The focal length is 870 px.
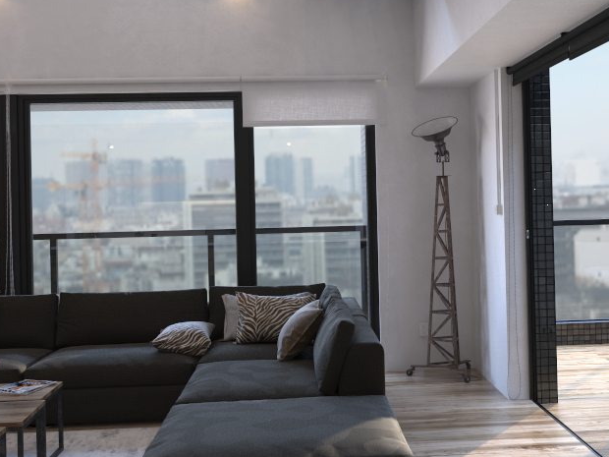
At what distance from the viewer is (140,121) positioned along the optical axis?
633 centimetres

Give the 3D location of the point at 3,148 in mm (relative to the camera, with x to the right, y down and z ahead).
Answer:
(-2113, -564, 6275)

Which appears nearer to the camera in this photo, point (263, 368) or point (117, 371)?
point (263, 368)

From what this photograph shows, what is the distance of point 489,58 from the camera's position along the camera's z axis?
4921 mm

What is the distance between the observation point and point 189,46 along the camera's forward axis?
20.4ft

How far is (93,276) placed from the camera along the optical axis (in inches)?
251

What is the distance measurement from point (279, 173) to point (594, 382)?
2649 millimetres

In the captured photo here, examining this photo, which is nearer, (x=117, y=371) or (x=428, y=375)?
(x=117, y=371)

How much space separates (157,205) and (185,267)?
1.60 feet

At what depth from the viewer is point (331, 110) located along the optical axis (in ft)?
20.5

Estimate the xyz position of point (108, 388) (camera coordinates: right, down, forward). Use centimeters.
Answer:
(-111, 91, 508)

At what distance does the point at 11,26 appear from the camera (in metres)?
6.22

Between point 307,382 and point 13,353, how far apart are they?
7.00ft

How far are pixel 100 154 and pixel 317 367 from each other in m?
2.85

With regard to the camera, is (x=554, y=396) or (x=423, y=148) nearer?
(x=554, y=396)

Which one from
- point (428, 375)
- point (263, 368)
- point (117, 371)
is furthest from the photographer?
point (428, 375)

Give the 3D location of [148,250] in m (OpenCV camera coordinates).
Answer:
(-1.11, 0.15, 6.36)

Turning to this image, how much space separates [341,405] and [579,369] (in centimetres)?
317

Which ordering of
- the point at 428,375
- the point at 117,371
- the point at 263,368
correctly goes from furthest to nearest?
the point at 428,375 → the point at 117,371 → the point at 263,368

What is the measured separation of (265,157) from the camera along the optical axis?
635 cm

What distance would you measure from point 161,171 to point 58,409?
220cm

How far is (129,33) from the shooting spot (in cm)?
622

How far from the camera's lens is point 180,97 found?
6.31 m
